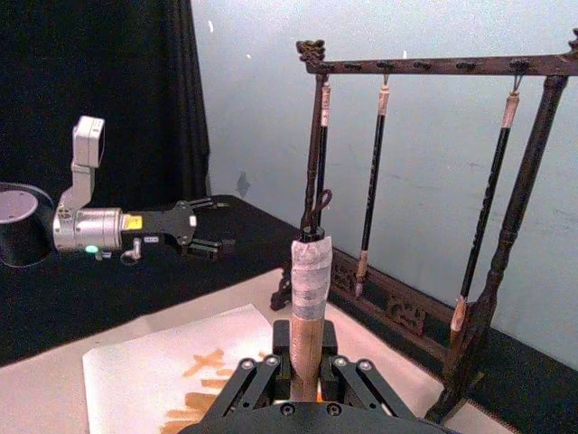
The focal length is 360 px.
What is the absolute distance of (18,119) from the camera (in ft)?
2.807

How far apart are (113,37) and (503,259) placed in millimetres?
1026

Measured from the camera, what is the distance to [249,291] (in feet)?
1.923

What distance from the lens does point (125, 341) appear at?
46.7 cm

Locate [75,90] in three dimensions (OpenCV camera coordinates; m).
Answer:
(-0.544, -0.325, 0.907)

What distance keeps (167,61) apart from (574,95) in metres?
0.968

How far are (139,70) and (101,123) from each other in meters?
0.703

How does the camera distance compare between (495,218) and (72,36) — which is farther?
(72,36)

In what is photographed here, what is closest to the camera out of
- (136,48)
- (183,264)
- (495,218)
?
(495,218)

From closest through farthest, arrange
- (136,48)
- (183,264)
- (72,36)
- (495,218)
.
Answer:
(495,218), (183,264), (72,36), (136,48)

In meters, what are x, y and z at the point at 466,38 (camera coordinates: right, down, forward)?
(0.233, -0.232, 0.458)

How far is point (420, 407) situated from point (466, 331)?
0.107 meters

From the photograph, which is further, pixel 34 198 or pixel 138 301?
pixel 138 301

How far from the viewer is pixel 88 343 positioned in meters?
0.467

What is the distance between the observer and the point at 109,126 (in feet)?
3.200

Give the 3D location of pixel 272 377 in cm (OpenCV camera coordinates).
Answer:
(-0.5, 5.8, 12.8)

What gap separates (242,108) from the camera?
3.012 ft

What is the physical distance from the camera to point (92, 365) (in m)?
0.423

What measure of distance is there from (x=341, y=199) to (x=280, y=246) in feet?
0.522

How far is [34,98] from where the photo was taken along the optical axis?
0.861 meters

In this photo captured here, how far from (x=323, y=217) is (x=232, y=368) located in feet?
1.335

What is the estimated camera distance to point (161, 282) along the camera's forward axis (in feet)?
2.004
